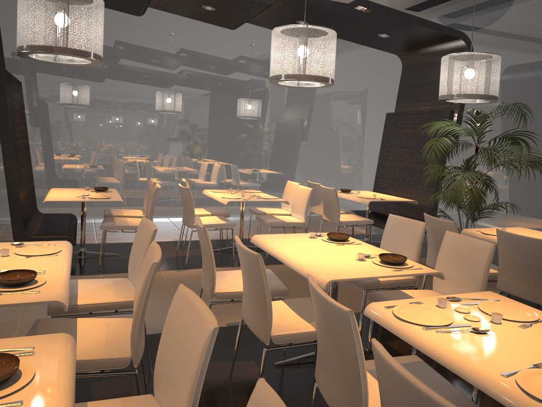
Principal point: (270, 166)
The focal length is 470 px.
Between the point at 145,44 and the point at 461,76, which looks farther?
the point at 145,44

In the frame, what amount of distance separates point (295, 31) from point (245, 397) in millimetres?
3002

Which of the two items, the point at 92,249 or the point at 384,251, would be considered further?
the point at 92,249

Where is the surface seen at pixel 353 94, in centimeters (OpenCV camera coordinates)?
(160, -140, 911)

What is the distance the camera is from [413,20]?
5.92 meters

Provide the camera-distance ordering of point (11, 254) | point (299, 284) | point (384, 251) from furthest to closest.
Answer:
1. point (299, 284)
2. point (384, 251)
3. point (11, 254)

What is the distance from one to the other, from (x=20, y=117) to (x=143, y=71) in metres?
2.78

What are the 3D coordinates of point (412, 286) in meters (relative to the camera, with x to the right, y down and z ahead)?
(1.06, 0.90, 3.50)

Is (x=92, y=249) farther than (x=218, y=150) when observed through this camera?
No

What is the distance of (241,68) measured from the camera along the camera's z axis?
8226mm

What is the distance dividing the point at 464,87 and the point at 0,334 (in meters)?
4.80

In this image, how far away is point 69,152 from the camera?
7274 millimetres

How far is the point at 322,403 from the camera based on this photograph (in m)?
2.58

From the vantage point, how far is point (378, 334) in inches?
140

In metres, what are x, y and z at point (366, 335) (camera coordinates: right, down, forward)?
(0.72, 1.27, 3.53)

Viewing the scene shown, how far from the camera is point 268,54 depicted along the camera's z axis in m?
8.39

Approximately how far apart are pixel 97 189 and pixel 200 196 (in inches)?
107

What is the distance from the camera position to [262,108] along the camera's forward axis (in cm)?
842

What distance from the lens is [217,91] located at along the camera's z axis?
8086mm

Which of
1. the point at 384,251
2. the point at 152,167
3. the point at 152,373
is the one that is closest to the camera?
the point at 152,373

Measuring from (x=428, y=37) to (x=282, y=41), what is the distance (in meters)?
3.02

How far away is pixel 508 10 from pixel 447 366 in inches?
272

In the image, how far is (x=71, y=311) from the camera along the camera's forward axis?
2.58 meters
